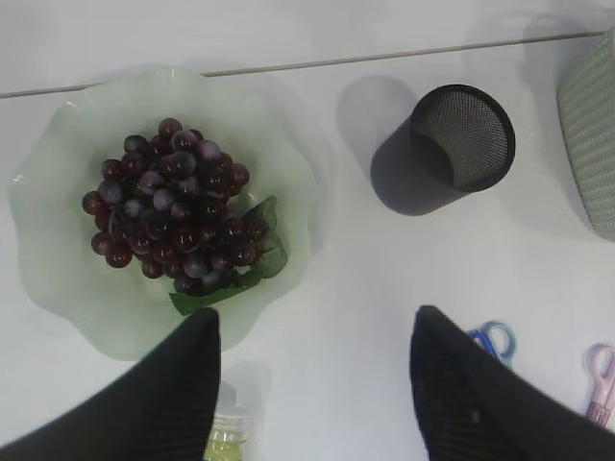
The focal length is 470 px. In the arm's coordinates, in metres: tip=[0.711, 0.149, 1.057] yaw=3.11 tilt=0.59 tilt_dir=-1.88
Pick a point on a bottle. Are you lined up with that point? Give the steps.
Bottle: at (227, 437)
Where the gripper would land: (254, 318)
Error right in the picture ≈ -0.016 m
Error up in the picture ≈ -0.083 m
Picture right, in the arm's axes = (cos(yaw), sin(yaw)) = (cos(3.11), sin(3.11)) = (-1.000, 0.032)
Picture up, in the arm's axes = (-sin(yaw), cos(yaw)) = (-0.032, -1.000)
Move = error right × picture right + error up × picture up = -0.016 × (-1.000, 0.032) + (-0.083) × (-0.032, -1.000) = (0.019, 0.082) m
New position = tip + move = (0.711, 0.149) + (0.019, 0.082) = (0.730, 0.231) m
Length of the move = √(0.019² + 0.082²) = 0.084 m
Lined up (within 0.02 m)? 0.084 ≥ 0.02, so no
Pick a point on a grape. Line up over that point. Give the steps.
Grape: at (92, 204)
Where the gripper would land: (254, 318)
Error right in the picture ≈ -0.123 m
Error up in the picture ≈ 0.083 m
Picture right, in the arm's axes = (cos(yaw), sin(yaw)) = (cos(3.11), sin(3.11)) = (-1.000, 0.032)
Picture up, in the arm's axes = (-sin(yaw), cos(yaw)) = (-0.032, -1.000)
Move = error right × picture right + error up × picture up = -0.123 × (-1.000, 0.032) + 0.083 × (-0.032, -1.000) = (0.120, -0.087) m
New position = tip + move = (0.711, 0.149) + (0.120, -0.087) = (0.831, 0.062) m
Length of the move = √(0.120² + (-0.087)²) = 0.148 m
Lined up before moving (within 0.02 m)? 0.148 ≥ 0.02, so no
